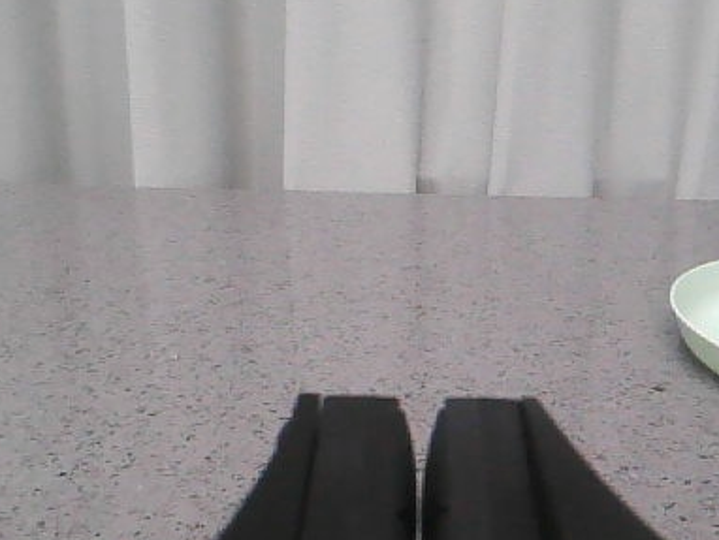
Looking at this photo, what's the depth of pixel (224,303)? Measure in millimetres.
around 492 millimetres

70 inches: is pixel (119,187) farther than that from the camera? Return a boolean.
false

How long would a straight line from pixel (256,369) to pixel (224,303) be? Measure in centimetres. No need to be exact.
around 9 centimetres

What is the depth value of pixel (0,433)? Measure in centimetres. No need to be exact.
around 36 centimetres

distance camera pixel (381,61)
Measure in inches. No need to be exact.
around 28 inches

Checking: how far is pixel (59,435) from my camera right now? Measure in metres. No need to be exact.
around 0.36 metres

